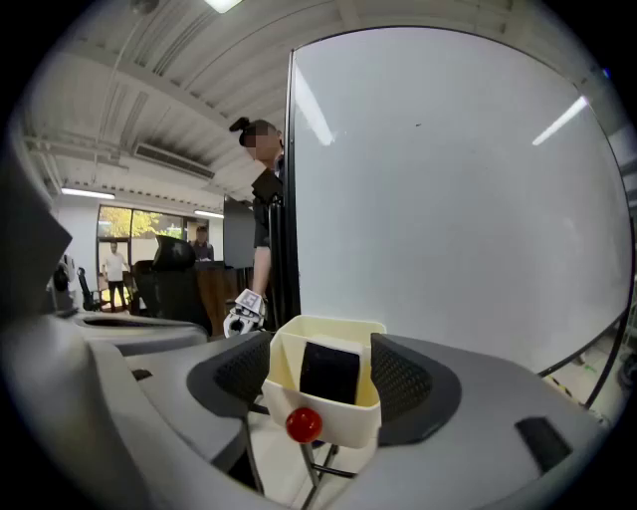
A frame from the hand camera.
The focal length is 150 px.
I'm trying to figure out if the surface at (318, 314) or the surface at (241, 205) is closer to the camera. Which? Answer: the surface at (318, 314)
Not the pixel distance, the real one: how far is the surface at (318, 314) from the surface at (241, 205)? No need to be exact. Answer: about 146 centimeters
Is the surface at (205, 192) nearer the camera than the surface at (301, 205), or is it the reverse? Answer: the surface at (301, 205)
Looking at this photo, what's the depth of the surface at (223, 302)? No need to be exact. Answer: about 124 centimeters
Would you say the surface at (358, 130) sits under 9 centimeters away from the camera? (yes/no) Answer: no
